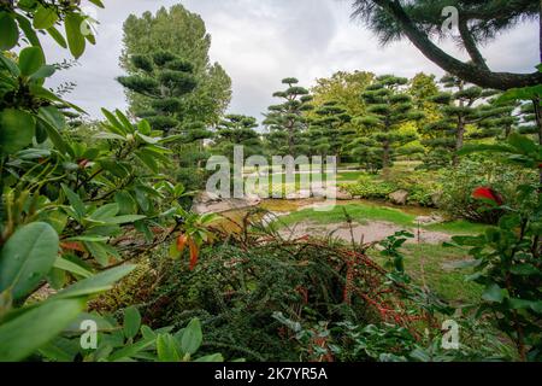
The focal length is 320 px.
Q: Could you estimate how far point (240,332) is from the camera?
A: 2.28 metres
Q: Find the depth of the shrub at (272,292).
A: 2.37 metres
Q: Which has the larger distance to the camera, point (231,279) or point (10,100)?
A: point (231,279)
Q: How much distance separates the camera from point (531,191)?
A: 2.17 metres
